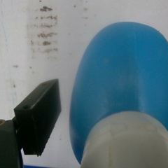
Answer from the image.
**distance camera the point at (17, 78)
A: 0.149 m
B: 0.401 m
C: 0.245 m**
C: 0.245 m

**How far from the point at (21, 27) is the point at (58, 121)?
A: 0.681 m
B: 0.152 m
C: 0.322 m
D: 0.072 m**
B: 0.152 m

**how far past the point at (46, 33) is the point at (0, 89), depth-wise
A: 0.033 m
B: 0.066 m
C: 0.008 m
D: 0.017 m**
A: 0.033 m

